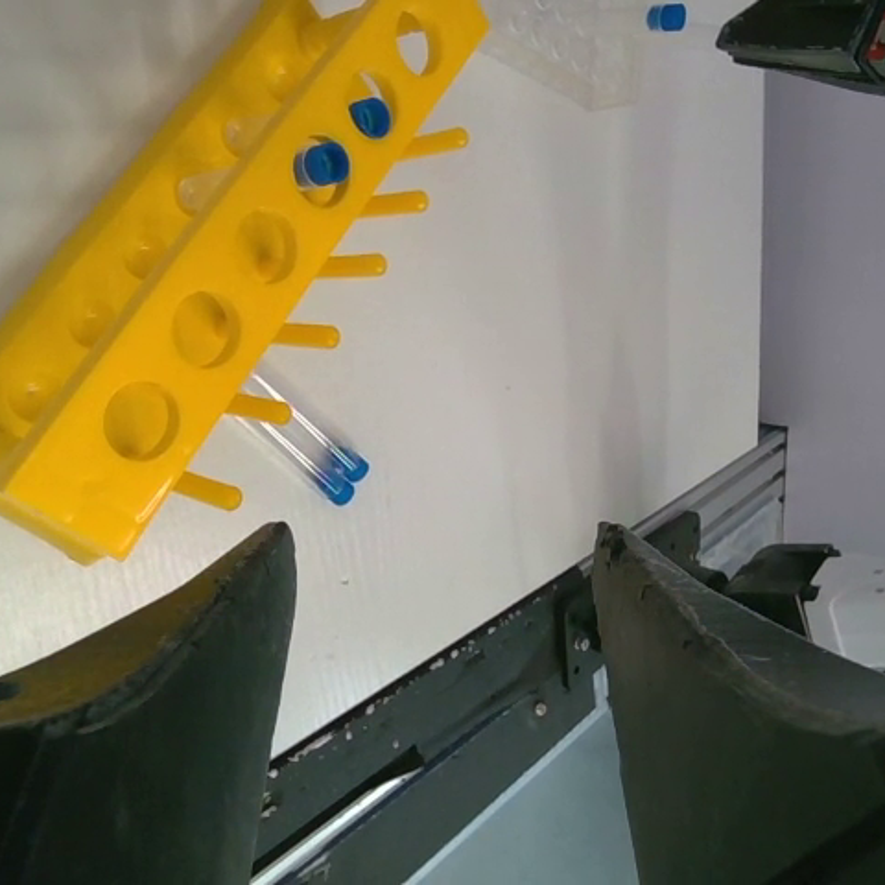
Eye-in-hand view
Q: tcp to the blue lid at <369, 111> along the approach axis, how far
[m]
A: About 0.168 m
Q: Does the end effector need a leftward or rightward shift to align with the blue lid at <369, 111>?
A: Left
